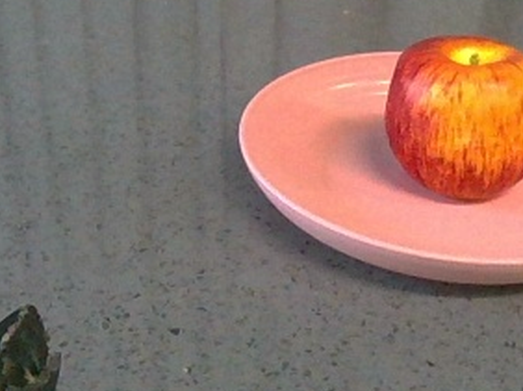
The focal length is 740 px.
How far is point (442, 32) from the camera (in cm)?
56.0
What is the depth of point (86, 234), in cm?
31.8
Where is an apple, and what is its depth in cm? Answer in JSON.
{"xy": [470, 95], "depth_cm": 30.2}
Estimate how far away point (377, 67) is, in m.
0.420
